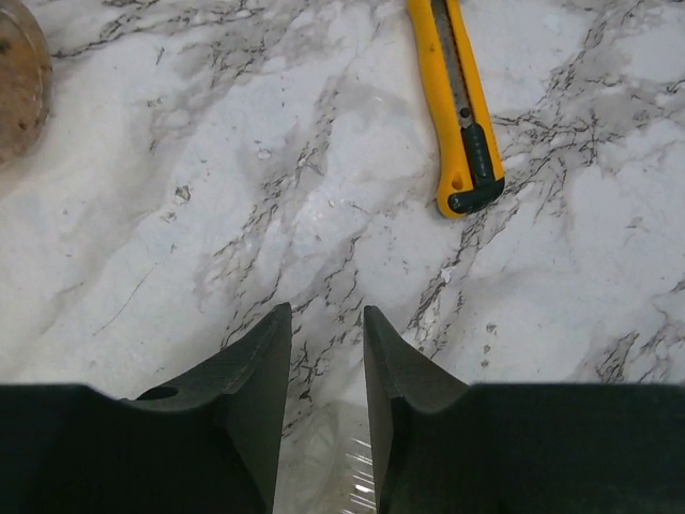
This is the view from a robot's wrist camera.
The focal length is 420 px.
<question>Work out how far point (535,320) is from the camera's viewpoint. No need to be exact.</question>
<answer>Roughly 23 centimetres.</answer>
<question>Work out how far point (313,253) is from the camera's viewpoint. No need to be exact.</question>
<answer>Roughly 20 centimetres.</answer>
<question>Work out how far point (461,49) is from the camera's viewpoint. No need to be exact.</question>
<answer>Roughly 22 centimetres.</answer>
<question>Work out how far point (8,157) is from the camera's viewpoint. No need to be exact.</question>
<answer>Roughly 16 centimetres.</answer>
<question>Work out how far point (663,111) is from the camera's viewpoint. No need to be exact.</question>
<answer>Roughly 28 centimetres.</answer>
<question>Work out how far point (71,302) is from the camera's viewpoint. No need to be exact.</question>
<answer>Roughly 17 centimetres.</answer>
